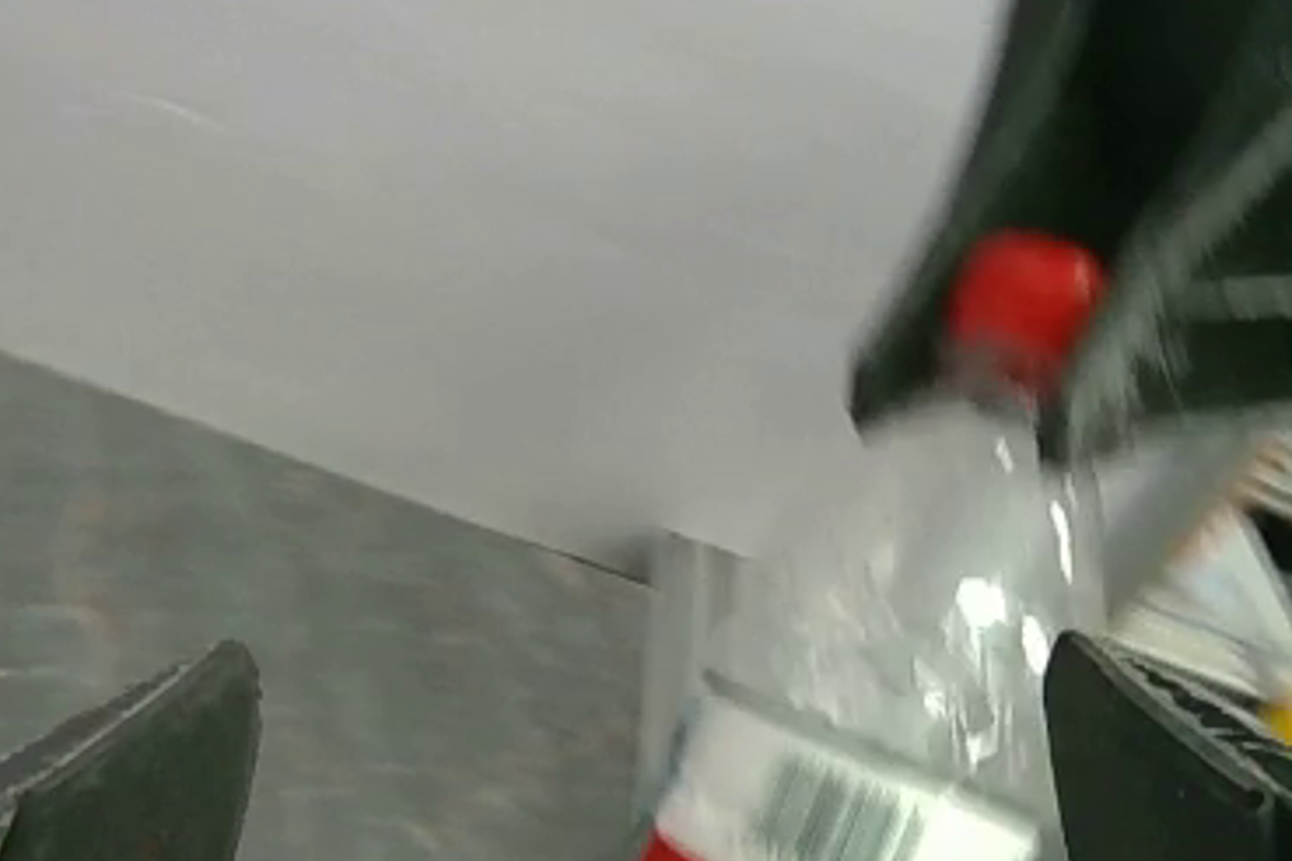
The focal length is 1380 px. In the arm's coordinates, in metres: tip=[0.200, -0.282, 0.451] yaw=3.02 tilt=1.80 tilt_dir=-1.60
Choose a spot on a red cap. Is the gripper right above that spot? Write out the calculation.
Red cap: at (1027, 295)
Spot straight below the gripper: below the image
Gap right in the image ≈ 0.060 m
Gap up in the image ≈ 0.090 m
Image right, in the arm's axes = (cos(yaw), sin(yaw)) = (cos(3.02), sin(3.02)) = (-0.993, 0.121)
Image up, in the arm's axes = (-sin(yaw), cos(yaw)) = (-0.121, -0.993)
Move = gap right × image right + gap up × image up = 0.060 × (-0.993, 0.121) + 0.090 × (-0.121, -0.993) = (-0.070, -0.082) m
Target = tip + move = (0.200, -0.282) + (-0.070, -0.082) = (0.130, -0.364) m
Distance to move = √((-0.070)² + (-0.082)²) = 0.108 m
Lined up (within 0.02 m)? 0.108 ≥ 0.02, so no
